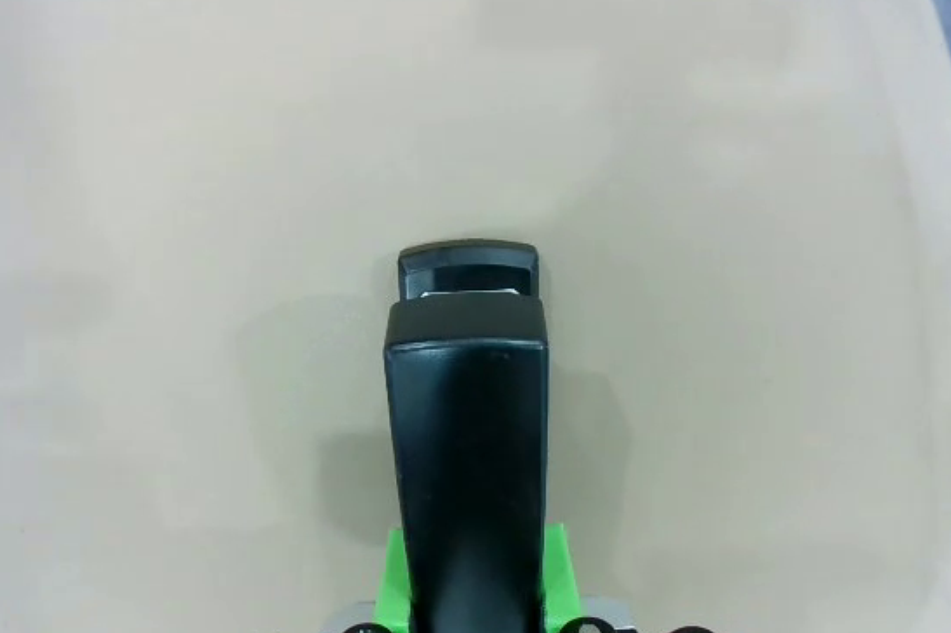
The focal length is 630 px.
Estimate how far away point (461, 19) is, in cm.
12.8
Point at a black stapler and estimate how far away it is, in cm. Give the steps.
Location: (466, 484)
Edge pixels: (397, 476), (546, 476)
Span in the image = 546 − 397 = 149 px
Actual span ≈ 2.5 cm
Depth = focal length × actual span / span in the image = 630 × 2.5 / 149 = 10.6 cm
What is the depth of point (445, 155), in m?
0.139
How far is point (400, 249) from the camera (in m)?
0.147
